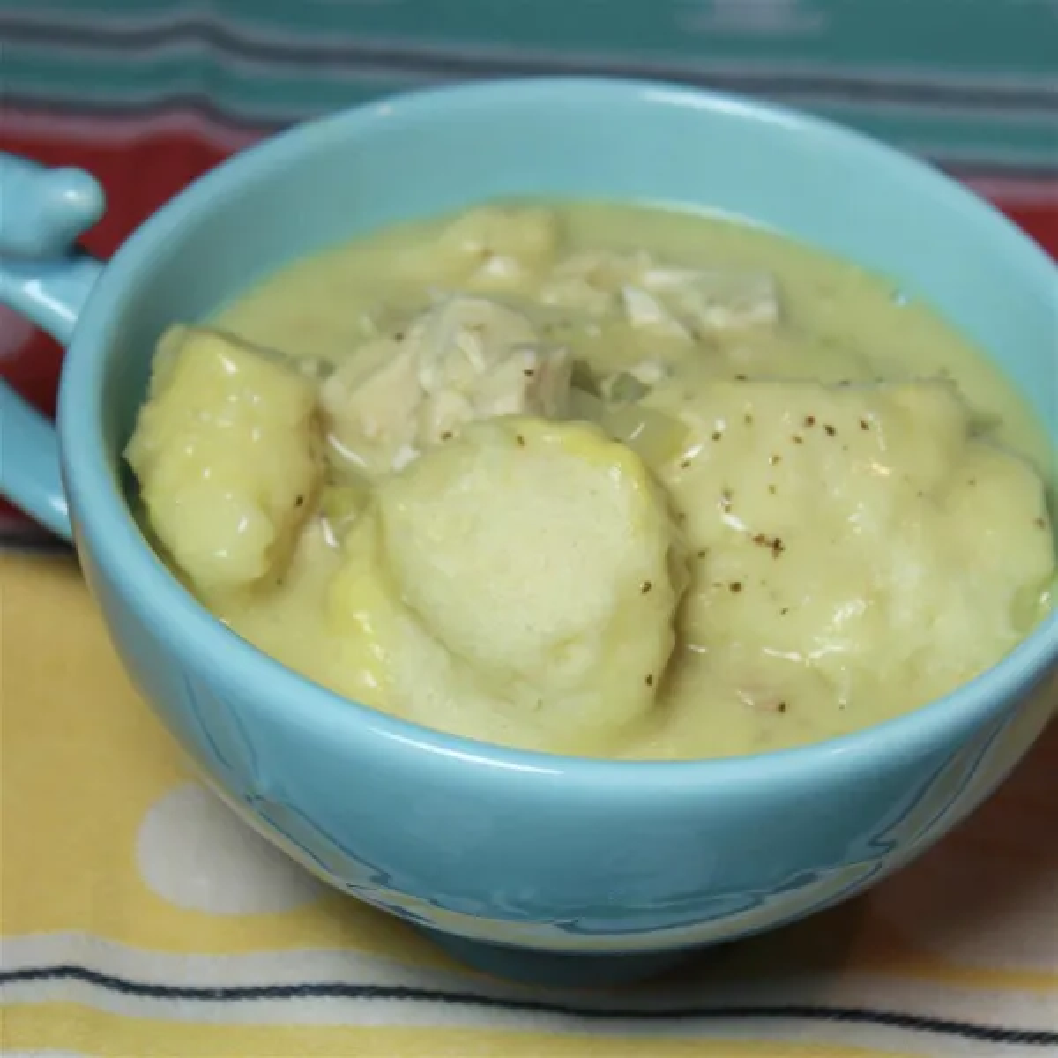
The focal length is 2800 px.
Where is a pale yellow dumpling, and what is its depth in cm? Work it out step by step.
Pixel: (854, 540)
Edges: (674, 498), (1044, 586)
Size in the image = sqrt((1044 - 674)^2 + (586 - 498)^2) = 380 px
Actual size: about 4.6 cm
Distance = focal length * actual size / size in the image = 2800 * 4.6 / 380 = 33.9 cm
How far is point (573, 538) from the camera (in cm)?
32.4
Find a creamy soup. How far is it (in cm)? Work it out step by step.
Pixel: (600, 485)
Edges: (134, 436), (1051, 535)
Size in the image = sqrt((1051 - 134)^2 + (535 - 436)^2) = 922 px
Actual size: about 11.3 cm
Distance = focal length * actual size / size in the image = 2800 * 11.3 / 922 = 34.3 cm
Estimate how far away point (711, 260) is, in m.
0.404
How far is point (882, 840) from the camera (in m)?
0.322
